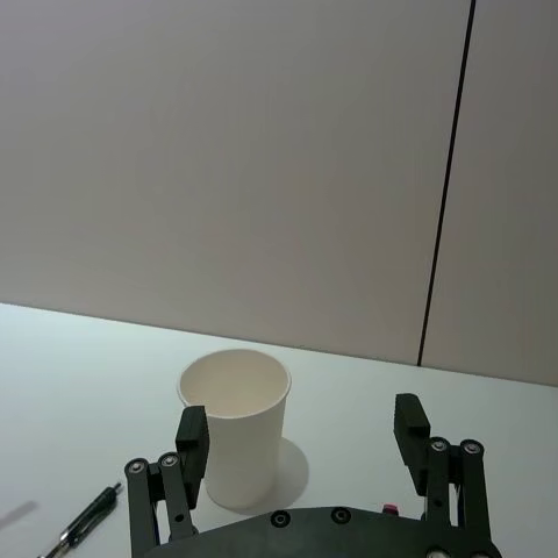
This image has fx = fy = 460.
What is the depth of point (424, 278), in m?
0.514
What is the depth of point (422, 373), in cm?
55.1
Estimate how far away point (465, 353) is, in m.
0.540
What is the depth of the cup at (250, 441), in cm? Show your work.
Actual span ≈ 12.5 cm
Opposite edges: (224, 351), (266, 494)
Span in the image = √((266 - 224)² + (494 - 351)²) = 149 px
Depth = focal length × actual span / span in the image = 460 × 12.5 / 149 = 38.6 cm
